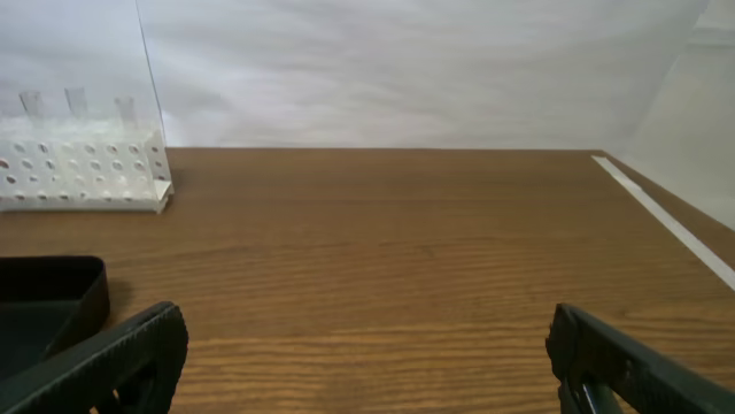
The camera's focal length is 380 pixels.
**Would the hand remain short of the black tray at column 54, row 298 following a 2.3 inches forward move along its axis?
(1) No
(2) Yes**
2

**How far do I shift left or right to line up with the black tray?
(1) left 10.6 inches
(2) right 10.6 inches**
1

